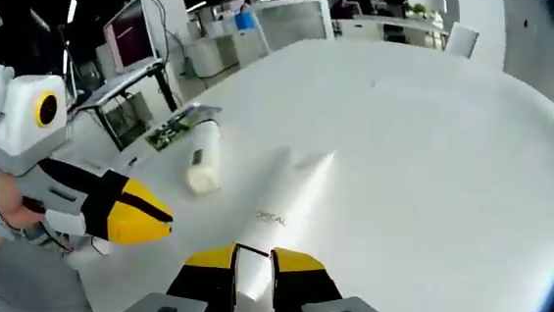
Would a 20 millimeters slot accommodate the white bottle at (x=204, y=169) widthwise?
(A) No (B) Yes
A
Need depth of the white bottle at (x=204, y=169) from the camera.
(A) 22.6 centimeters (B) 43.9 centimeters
A
